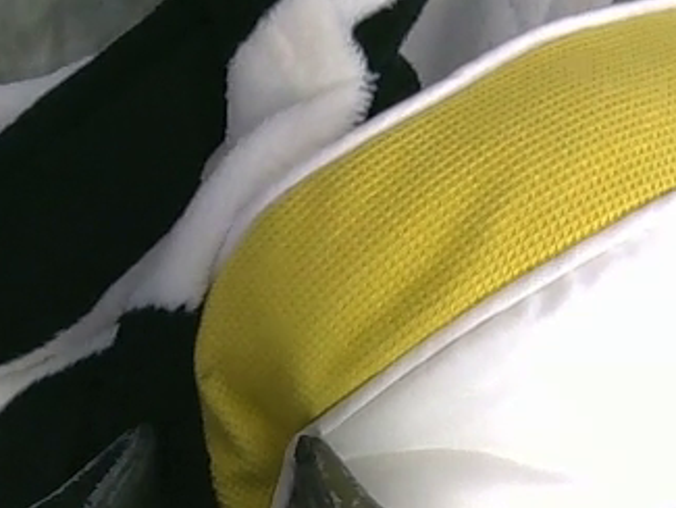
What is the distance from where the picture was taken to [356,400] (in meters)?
0.153

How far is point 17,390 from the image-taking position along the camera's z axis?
16.9 centimetres

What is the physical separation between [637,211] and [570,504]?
0.061 metres

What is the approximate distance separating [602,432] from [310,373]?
0.202 ft

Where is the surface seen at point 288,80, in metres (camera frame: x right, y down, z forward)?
(-0.011, -0.036, 0.176)

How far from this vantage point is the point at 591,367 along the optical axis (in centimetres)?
17.0

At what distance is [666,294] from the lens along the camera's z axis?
0.176m

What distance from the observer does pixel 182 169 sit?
0.590 ft

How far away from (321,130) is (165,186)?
1.42 inches

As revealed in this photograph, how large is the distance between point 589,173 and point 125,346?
0.102m

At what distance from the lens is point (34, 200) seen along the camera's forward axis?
0.160 metres

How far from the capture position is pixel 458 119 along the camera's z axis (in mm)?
164

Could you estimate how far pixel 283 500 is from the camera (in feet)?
0.512

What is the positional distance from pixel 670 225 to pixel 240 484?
0.329 feet

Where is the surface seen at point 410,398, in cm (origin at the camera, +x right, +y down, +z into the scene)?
(1.4, 2.8, 15.7)

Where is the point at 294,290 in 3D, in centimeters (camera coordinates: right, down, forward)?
(-0.8, 0.7, 15.3)

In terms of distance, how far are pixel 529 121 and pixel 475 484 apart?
2.86 inches

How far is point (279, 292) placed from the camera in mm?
153
